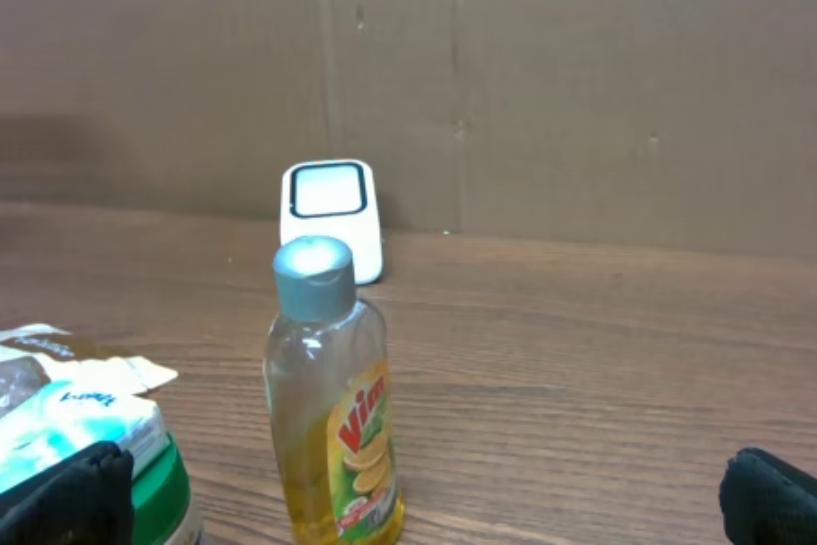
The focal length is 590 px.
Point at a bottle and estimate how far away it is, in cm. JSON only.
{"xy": [328, 375], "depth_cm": 23.5}
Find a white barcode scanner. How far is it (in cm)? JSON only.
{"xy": [328, 186], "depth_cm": 57.1}
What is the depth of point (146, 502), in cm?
22.3
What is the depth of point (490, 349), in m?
0.448
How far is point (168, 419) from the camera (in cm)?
38.5
